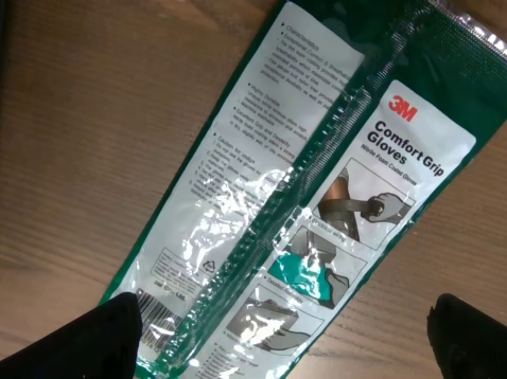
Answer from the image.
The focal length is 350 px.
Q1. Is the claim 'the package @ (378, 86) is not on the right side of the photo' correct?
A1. no

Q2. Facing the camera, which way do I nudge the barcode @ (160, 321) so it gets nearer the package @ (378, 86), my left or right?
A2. left

